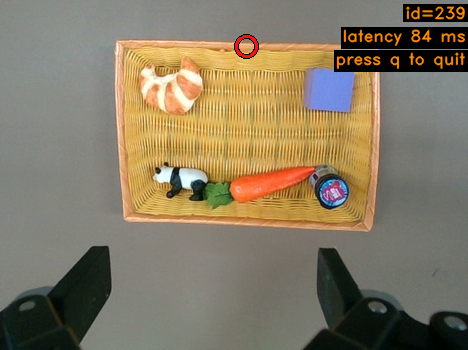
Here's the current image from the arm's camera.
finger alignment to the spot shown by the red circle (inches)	1.0 to the right and 6.4 up
